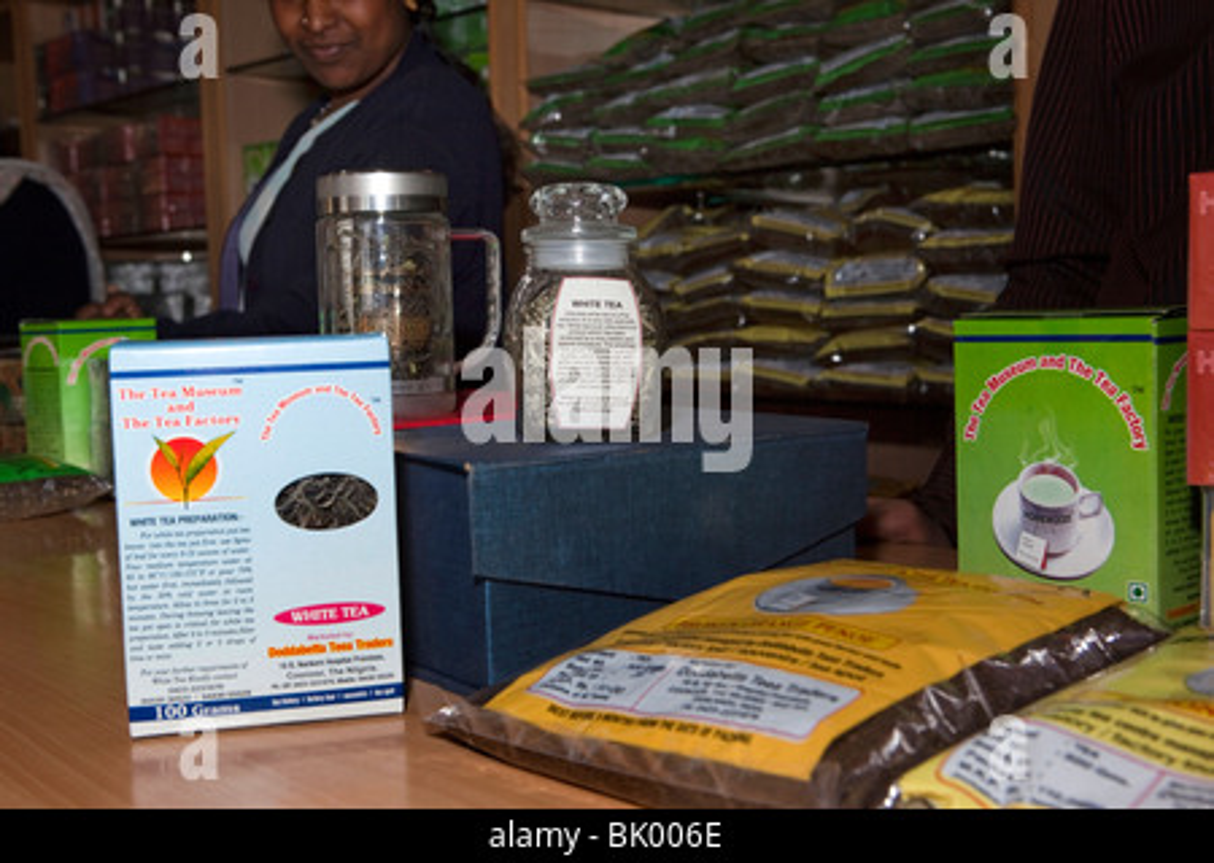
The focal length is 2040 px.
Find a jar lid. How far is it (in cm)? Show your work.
Location: (381, 192)
Edges: (316, 192), (446, 190)
Apparent size = √((446 - 316)² + (192 - 190)²) = 130 px
True size ≈ 7.3 cm
Depth = focal length · true size / apparent size = 2040 · 7.3 / 130 = 114.6 cm
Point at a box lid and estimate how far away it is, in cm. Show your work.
Location: (651, 502)
Edges: (397, 449), (861, 497)
Apparent size = √((861 - 397)² + (497 - 449)²) = 466 px
True size ≈ 23.6 cm
Depth = focal length · true size / apparent size = 2040 · 23.6 / 466 = 103.3 cm
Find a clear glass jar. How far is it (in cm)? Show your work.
Location: (584, 322)
Edges: (575, 184), (592, 438)
Apparent size = √((592 - 575)² + (438 - 184)²) = 255 px
True size ≈ 13.2 cm
Depth = focal length · true size / apparent size = 2040 · 13.2 / 255 = 105.6 cm
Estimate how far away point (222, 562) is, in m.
0.941
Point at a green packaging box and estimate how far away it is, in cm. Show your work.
Location: (1077, 454)
Edges: (1029, 314), (1166, 624)
Apparent size = √((1166 - 1029)² + (624 - 314)²) = 339 px
True size ≈ 16.9 cm
Depth = focal length · true size / apparent size = 2040 · 16.9 / 339 = 101.7 cm
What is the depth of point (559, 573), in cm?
100.0
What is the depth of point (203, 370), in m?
0.937
